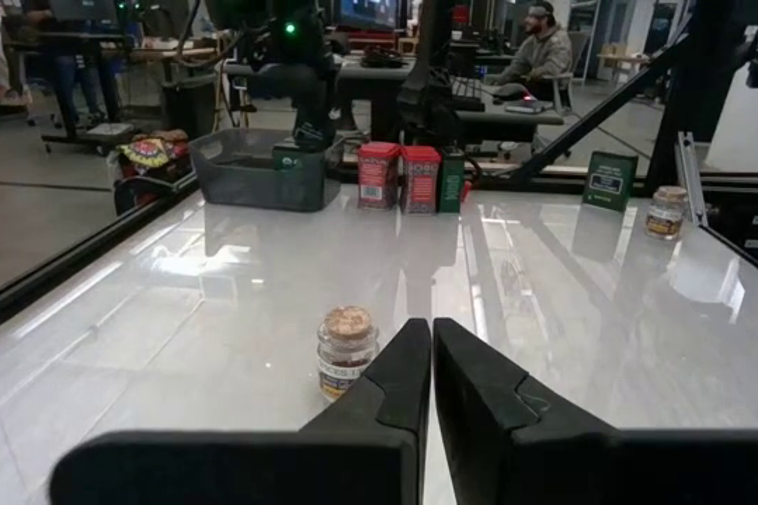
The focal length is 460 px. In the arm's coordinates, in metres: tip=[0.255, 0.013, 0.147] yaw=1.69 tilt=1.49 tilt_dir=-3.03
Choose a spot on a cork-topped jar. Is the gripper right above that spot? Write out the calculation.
Cork-topped jar: at (347, 331)
Going straight down, the gripper lands: below the picture
Gap right in the picture ≈ -0.033 m
Gap up in the picture ≈ 0.143 m
Picture right, in the arm's axes = (cos(yaw), sin(yaw)) = (cos(1.69), sin(1.69)) = (-0.119, 0.993)
Picture up, in the arm's axes = (-sin(yaw), cos(yaw)) = (-0.993, -0.119)
Move = gap right * picture right + gap up * picture up = -0.033 * (-0.119, 0.993) + 0.143 * (-0.993, -0.119) = (-0.138, -0.050) m
Target = tip + move = (0.255, 0.013) + (-0.138, -0.050) = (0.117, -0.037) m
Distance to move = sqrt((-0.138)^2 + (-0.050)^2) = 0.147 m
Lined up (within 0.02 m)? 0.147 >= 0.02, so no
